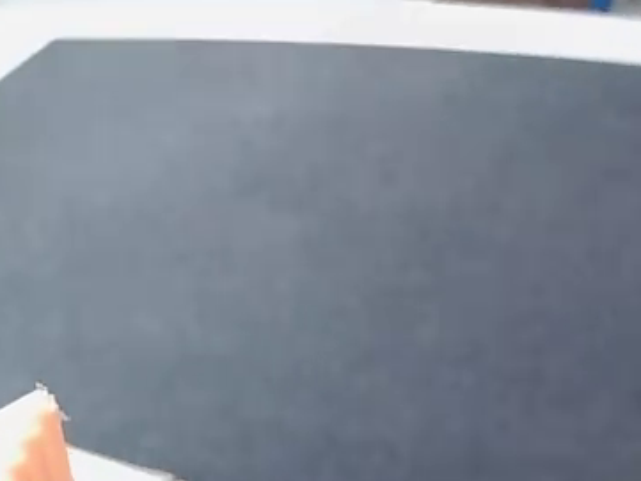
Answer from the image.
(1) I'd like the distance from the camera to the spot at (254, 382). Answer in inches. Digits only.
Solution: 22.2
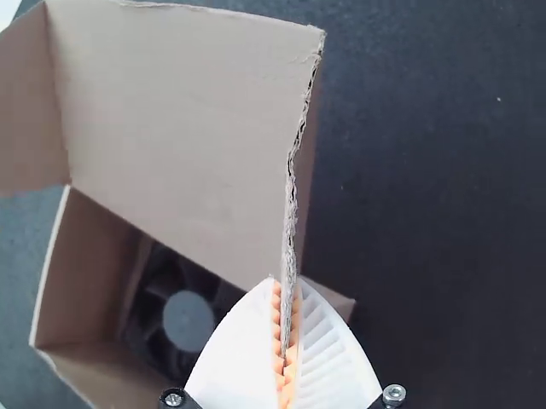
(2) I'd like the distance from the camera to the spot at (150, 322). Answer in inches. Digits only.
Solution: 13.0
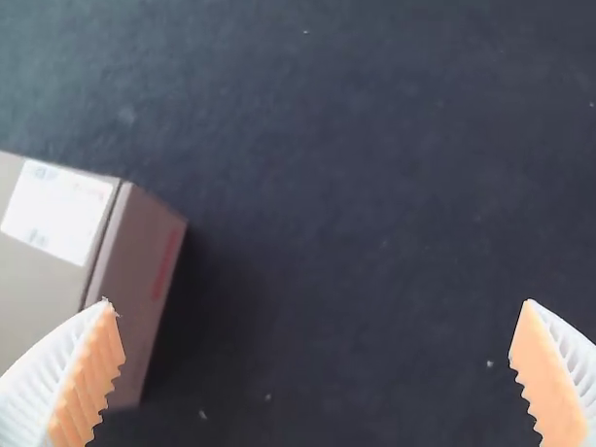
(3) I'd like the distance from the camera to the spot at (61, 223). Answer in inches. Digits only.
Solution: 10.0
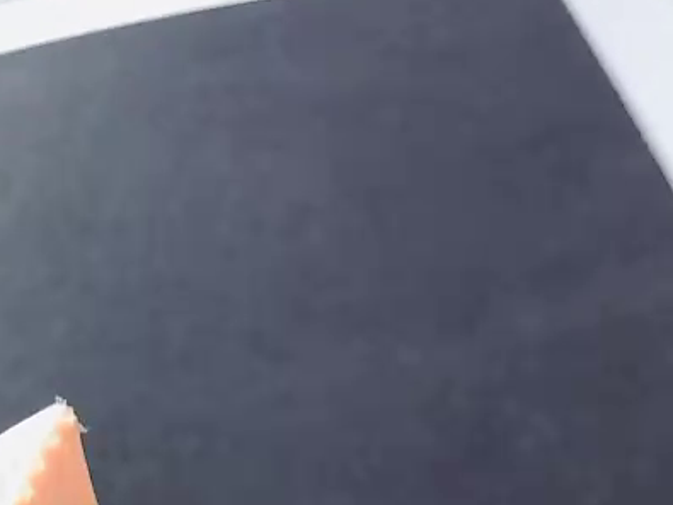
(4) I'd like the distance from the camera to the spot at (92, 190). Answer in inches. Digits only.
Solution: 27.4
